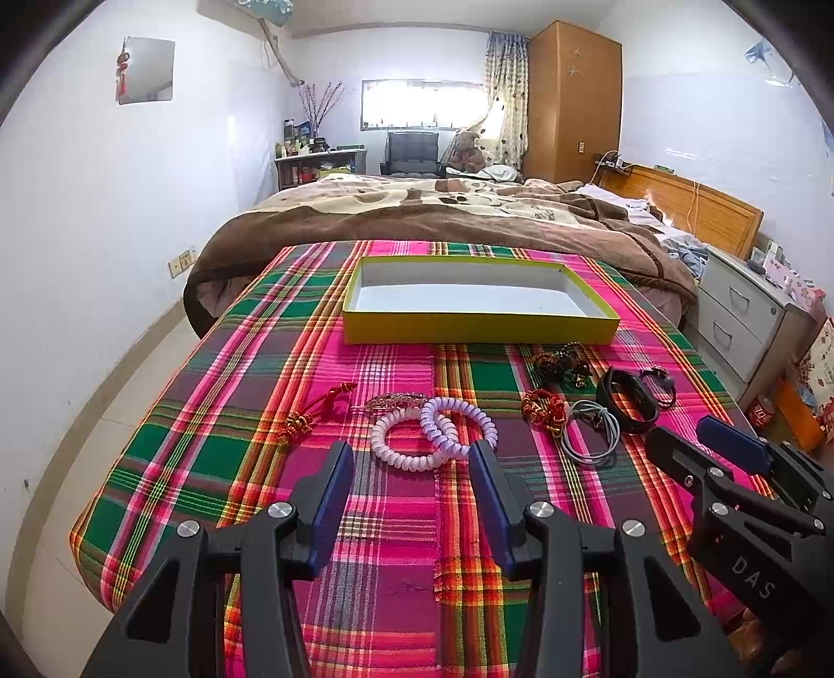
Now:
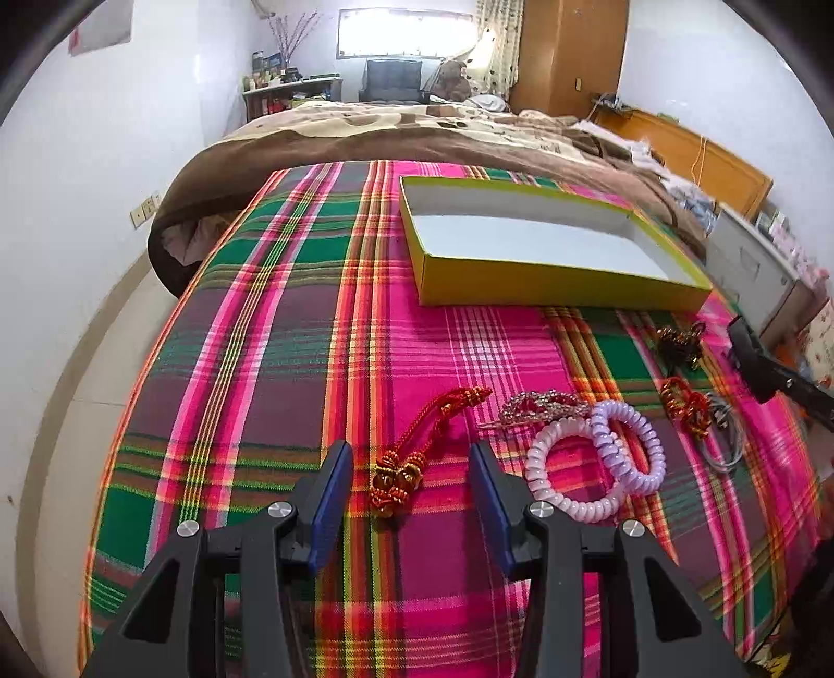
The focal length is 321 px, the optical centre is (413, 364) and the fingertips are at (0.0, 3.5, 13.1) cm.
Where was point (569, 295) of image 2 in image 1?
[468, 335]
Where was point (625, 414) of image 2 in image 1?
[463, 408]
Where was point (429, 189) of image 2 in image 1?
[384, 266]
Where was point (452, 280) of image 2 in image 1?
[365, 327]
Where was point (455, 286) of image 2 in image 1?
[368, 330]
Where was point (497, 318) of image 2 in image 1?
[395, 351]
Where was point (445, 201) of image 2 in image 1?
[398, 273]
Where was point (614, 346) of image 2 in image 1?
[489, 369]
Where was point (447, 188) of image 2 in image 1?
[402, 263]
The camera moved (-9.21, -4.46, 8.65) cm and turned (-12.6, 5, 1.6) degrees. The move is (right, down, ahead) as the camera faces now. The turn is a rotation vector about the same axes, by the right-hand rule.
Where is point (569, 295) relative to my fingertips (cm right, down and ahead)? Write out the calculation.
Match in image 1: (468, 335)
Lens distortion: too large to triangulate
Estimated depth ~ 19.0 cm
Right of the camera ~ 10.3 cm
Down from the camera ~ -4.5 cm
From the fingertips = (right, down, depth) - fingertips = (10.3, -4.5, 19.0) - (0.0, 3.5, 13.1) = (10.3, -8.0, 5.9) cm
Between the fingers? no
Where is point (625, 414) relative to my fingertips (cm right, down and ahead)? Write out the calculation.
Match in image 1: (463, 408)
Lens distortion: too large to triangulate
Estimated depth ~ 13.7 cm
Right of the camera ~ 10.9 cm
Down from the camera ~ 2.6 cm
From the fingertips = (right, down, depth) - fingertips = (10.9, 2.6, 13.7) - (0.0, 3.5, 13.1) = (10.9, -0.9, 0.6) cm
Between the fingers? no
